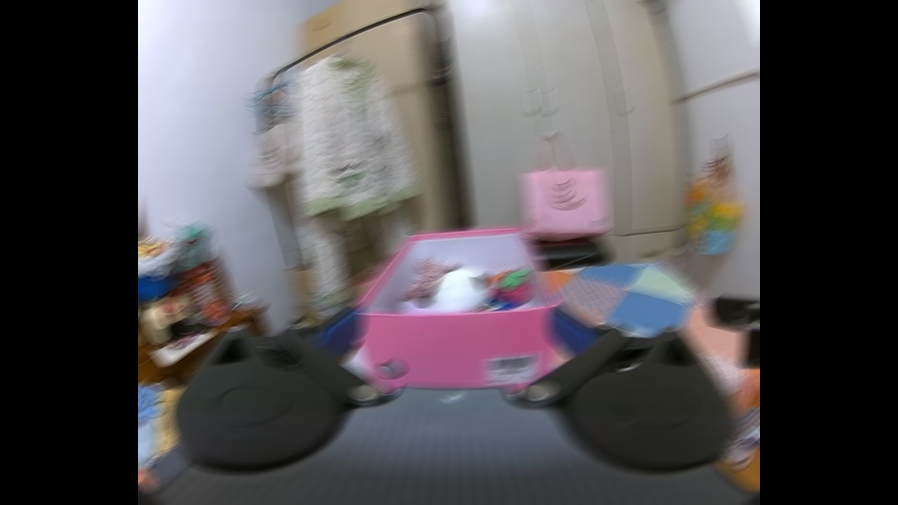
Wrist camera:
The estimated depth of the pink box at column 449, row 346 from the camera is 26.0 centimetres.
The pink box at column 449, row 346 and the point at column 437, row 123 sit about 127.9 centimetres from each other.
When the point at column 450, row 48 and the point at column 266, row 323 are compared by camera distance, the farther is the point at column 266, row 323.
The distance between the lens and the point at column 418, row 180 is 133.6 centimetres.
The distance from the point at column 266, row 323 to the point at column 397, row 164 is 102.7 centimetres.
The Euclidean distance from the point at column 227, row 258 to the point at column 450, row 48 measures 135.6 centimetres.
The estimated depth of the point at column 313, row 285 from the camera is 127.2 centimetres.
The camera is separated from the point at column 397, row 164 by 117.9 centimetres.
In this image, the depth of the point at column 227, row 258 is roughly 103.2 centimetres.
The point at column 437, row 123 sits 134.7 centimetres from the camera.
